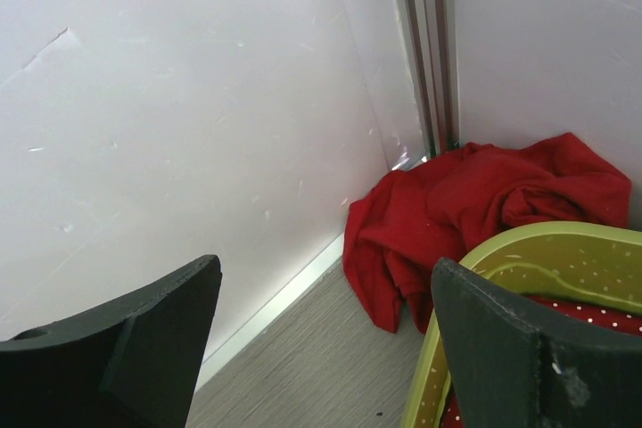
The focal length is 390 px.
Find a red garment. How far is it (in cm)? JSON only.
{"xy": [486, 189], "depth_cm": 30.9}
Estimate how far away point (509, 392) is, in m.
0.085
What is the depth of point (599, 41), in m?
0.223
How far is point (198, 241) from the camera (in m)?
0.322
